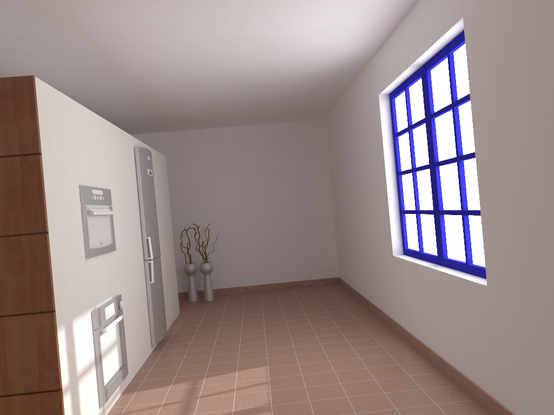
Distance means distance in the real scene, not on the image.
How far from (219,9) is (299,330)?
3048 mm

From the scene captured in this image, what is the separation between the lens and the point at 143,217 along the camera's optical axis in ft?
14.5

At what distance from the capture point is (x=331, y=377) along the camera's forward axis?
336cm

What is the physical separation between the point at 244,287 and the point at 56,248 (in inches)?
189

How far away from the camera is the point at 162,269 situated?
5255mm

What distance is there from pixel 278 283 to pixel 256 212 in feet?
3.69

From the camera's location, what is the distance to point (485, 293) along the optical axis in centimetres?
257

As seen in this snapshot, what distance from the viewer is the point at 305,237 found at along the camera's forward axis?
284 inches

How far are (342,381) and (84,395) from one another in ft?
5.38

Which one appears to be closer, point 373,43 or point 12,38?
point 12,38

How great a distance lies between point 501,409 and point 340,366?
1.31 m

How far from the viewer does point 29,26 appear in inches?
119

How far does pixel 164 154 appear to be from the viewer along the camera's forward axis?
281 inches

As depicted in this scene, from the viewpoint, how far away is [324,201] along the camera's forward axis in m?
7.24

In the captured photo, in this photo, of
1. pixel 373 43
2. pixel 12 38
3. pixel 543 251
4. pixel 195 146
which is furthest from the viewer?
pixel 195 146

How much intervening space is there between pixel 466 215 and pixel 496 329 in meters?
0.74

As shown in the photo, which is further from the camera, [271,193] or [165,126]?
[271,193]

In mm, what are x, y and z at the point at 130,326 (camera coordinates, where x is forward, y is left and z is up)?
(3795, 1157, -944)

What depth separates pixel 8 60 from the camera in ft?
11.7

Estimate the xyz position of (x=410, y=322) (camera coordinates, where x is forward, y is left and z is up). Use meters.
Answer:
(3.92, -1.09, -0.94)

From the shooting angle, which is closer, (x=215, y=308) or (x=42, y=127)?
(x=42, y=127)

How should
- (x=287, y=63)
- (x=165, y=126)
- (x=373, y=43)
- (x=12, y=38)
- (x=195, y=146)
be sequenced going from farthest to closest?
(x=195, y=146)
(x=165, y=126)
(x=287, y=63)
(x=373, y=43)
(x=12, y=38)

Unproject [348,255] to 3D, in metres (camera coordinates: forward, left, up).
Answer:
(6.36, -0.94, -0.64)
